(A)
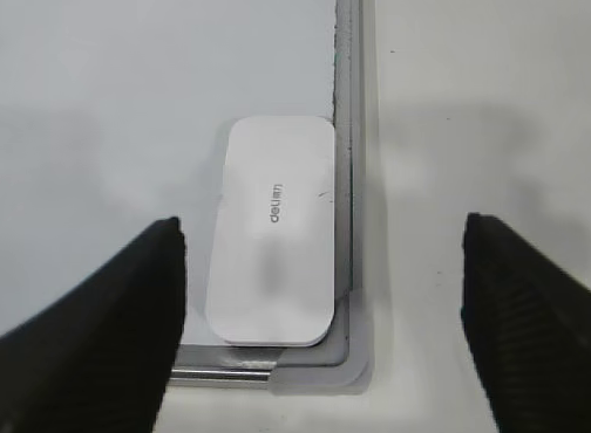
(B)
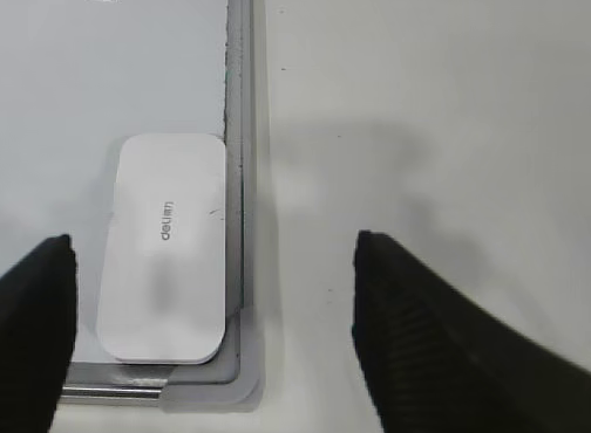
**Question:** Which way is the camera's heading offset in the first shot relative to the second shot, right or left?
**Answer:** left

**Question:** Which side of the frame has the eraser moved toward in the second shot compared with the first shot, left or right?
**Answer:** left

